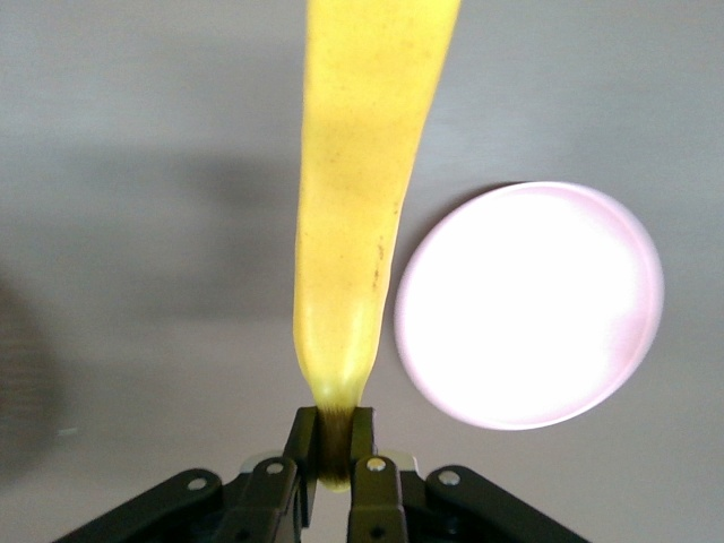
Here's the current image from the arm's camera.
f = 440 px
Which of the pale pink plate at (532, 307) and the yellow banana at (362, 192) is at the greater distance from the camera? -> The pale pink plate is deeper.
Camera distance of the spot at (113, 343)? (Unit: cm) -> It's roughly 34.9 cm from the lens.
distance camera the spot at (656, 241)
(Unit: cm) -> Roughly 34.2 cm from the viewpoint.
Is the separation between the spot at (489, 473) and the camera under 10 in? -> Nope
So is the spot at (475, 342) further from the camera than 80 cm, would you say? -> Nope
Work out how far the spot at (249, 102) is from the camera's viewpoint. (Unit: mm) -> About 308 mm.
